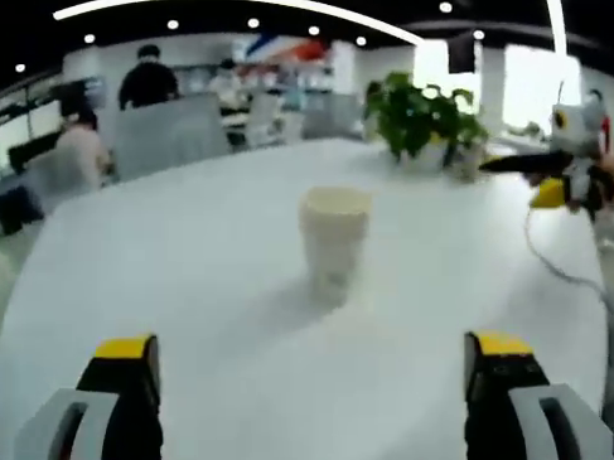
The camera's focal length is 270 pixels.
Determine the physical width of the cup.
I'd say 5.5 cm.
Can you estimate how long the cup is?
close to 12.8 cm
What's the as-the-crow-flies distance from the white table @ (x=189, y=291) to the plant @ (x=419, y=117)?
Close to 67.9 cm.
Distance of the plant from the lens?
Around 64.5 cm.
